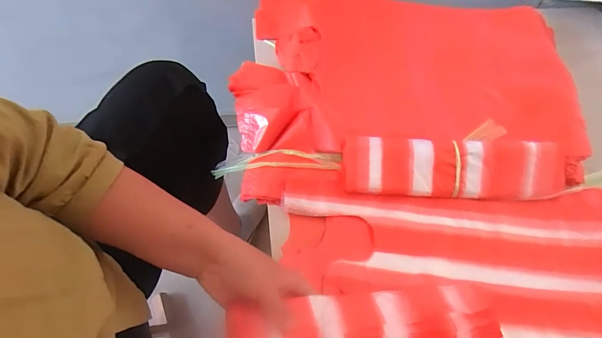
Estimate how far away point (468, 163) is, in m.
0.505
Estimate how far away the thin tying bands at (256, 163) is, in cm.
57.6
